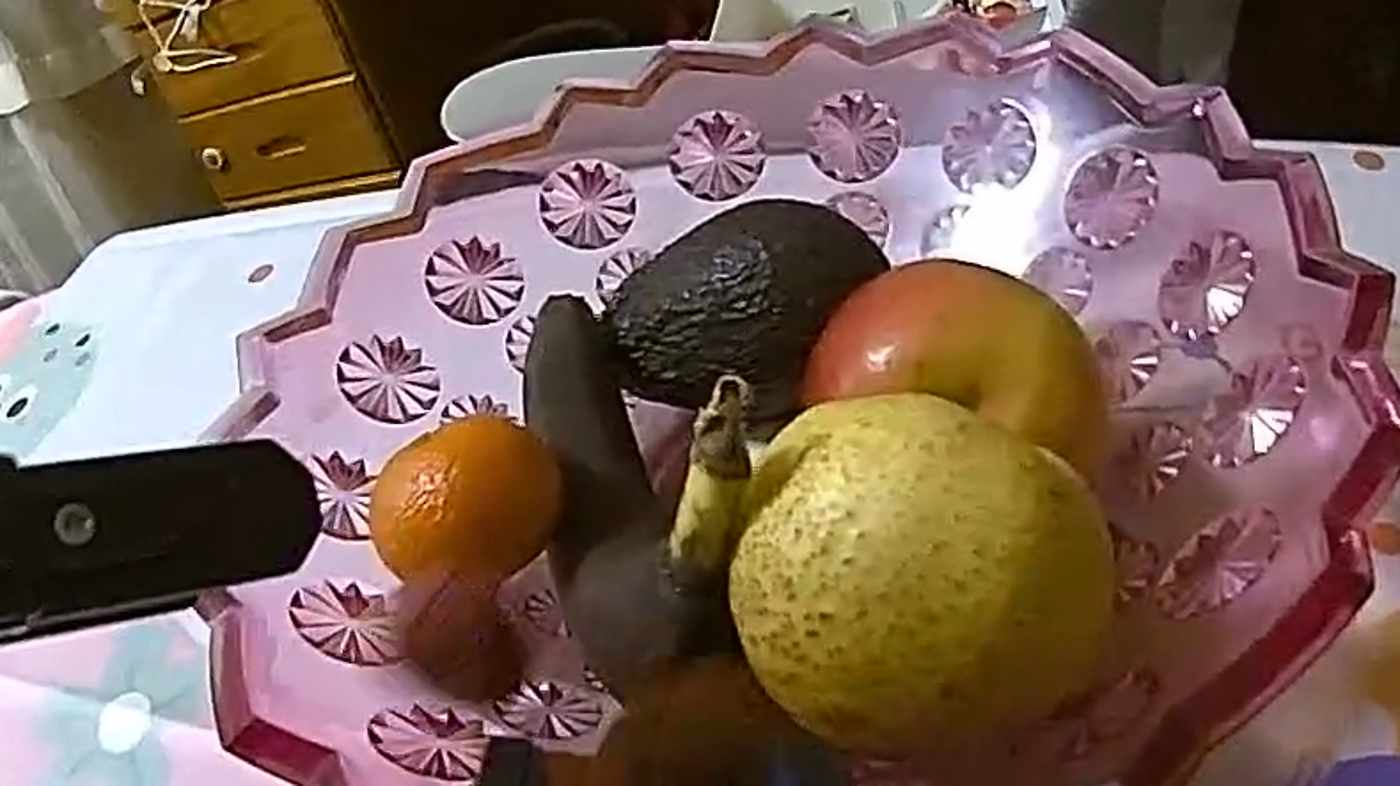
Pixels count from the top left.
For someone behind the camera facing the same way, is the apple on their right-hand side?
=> Yes
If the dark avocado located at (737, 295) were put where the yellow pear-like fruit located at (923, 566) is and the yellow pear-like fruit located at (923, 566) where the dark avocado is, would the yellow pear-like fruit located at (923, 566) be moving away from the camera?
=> Yes
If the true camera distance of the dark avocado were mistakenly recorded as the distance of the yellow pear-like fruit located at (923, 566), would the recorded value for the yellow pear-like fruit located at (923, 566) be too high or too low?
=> Too high
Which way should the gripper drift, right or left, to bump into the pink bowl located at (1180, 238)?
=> Right
